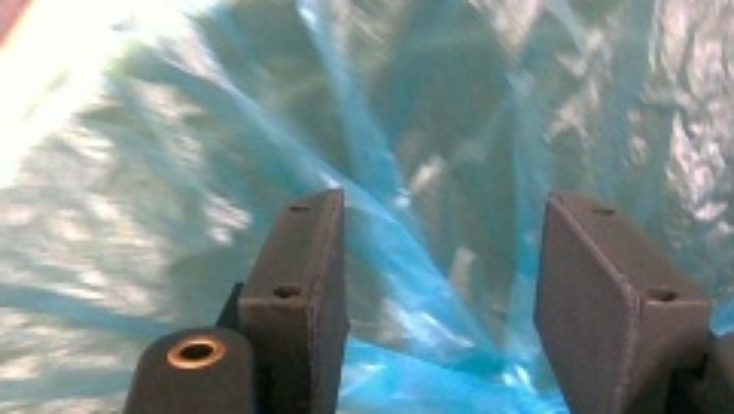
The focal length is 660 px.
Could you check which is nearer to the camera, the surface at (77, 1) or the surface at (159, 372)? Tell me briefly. The closer one is the surface at (159, 372).
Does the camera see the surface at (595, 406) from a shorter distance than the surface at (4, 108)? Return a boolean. true
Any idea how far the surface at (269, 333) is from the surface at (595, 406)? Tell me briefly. Close to 4 cm.
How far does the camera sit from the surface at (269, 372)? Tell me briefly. Around 8 cm.
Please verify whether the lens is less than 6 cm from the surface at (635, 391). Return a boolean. false
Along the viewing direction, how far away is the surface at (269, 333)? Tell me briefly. The camera is 7 cm from the surface at (269, 333).
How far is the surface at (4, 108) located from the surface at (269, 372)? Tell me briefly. My estimate is 39 cm.
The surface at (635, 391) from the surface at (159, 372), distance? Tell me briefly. That's roughly 5 cm.
